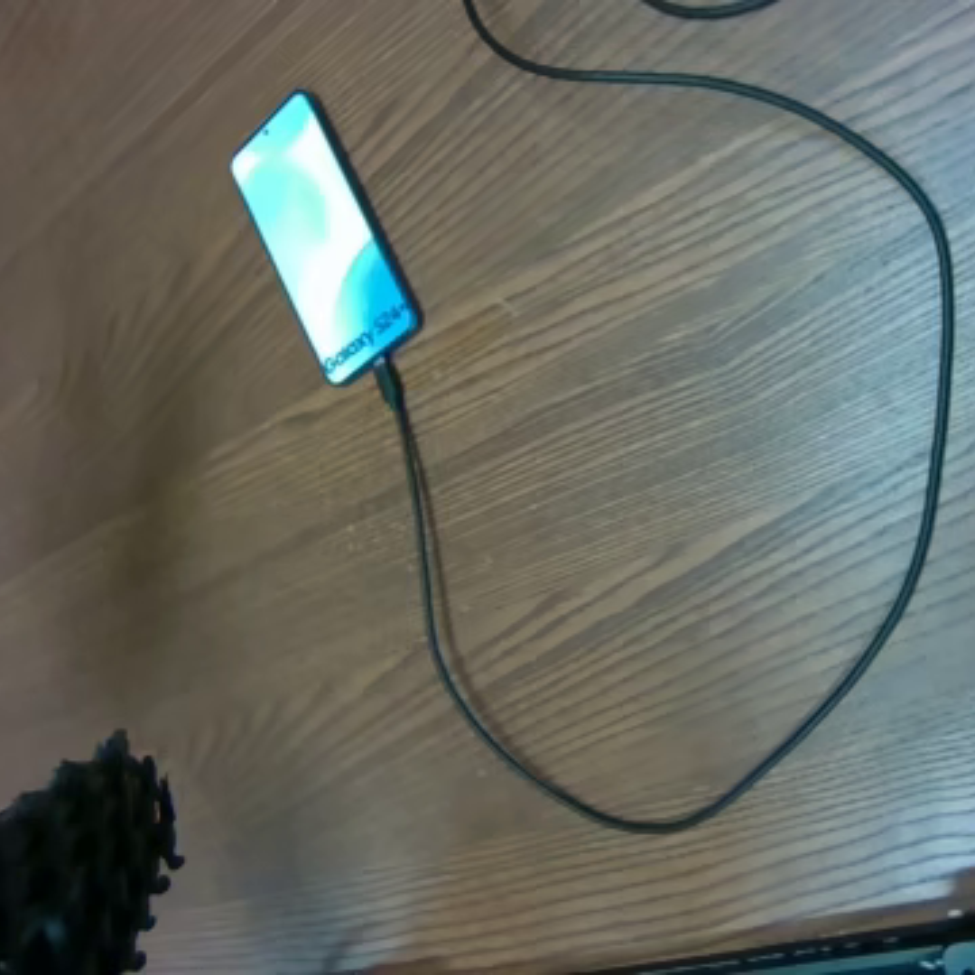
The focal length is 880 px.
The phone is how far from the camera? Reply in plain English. The distance from the camera to the phone is 50.2 cm.
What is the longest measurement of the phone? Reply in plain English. The longest measurement of the phone is around 15.6 cm.
